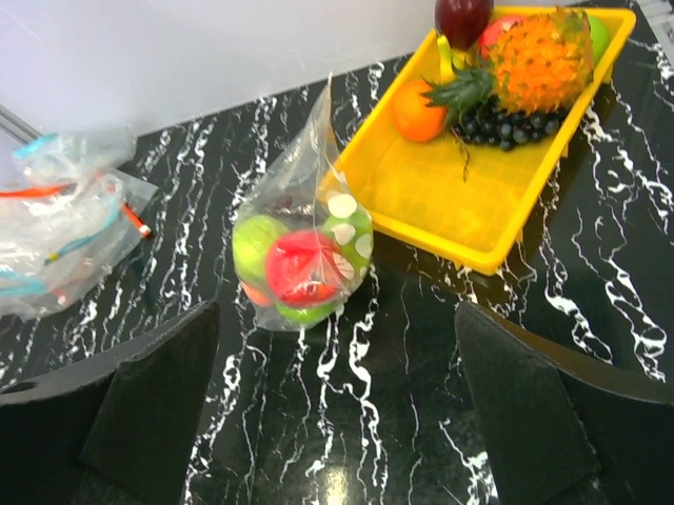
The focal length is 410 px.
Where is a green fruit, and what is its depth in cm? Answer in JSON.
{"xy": [254, 237], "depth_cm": 43.3}
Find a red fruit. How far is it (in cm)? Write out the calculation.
Pixel: (461, 20)
Edge pixels: (436, 25), (486, 25)
Apparent size = 486 - 436 = 50 px
True size ≈ 6.6 cm
Depth = focal length · true size / apparent size = 410 · 6.6 / 50 = 54.1 cm
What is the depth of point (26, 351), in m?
0.68
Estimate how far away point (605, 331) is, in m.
0.39
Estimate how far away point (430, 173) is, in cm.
54.8
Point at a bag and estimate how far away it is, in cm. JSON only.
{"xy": [302, 230], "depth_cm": 40.8}
